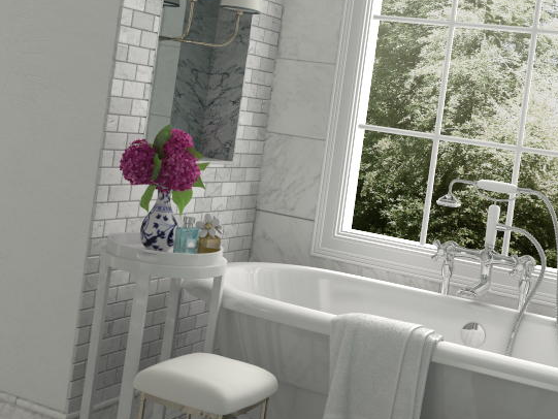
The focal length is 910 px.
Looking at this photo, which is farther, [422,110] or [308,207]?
[422,110]

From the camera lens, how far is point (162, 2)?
3584 mm

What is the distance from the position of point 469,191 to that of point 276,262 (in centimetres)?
514

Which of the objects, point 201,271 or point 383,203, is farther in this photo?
point 383,203

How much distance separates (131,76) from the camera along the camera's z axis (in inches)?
138

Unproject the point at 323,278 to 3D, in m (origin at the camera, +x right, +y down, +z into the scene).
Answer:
(0.20, 0.30, 4.04)

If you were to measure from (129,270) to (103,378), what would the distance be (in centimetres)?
74

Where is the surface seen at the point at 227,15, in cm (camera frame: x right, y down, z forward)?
(-24, -91, 425)

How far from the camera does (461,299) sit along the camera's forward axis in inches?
149

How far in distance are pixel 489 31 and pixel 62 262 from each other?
258 inches

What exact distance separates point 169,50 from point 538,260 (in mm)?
5906

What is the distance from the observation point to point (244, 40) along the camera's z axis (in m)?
4.21

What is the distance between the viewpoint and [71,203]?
11.6ft

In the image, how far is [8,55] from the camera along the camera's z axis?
365 cm

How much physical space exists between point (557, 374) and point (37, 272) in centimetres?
196

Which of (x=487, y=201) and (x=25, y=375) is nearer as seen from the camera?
(x=25, y=375)

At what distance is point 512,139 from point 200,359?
6.58 meters

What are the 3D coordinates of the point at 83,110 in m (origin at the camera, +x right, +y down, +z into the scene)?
(-0.74, -0.37, 3.49)

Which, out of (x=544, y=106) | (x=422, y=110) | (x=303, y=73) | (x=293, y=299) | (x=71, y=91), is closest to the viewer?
(x=71, y=91)

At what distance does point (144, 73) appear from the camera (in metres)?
3.58

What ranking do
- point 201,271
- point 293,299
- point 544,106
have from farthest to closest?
1. point 544,106
2. point 293,299
3. point 201,271

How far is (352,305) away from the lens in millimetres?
3978

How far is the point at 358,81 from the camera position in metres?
4.25
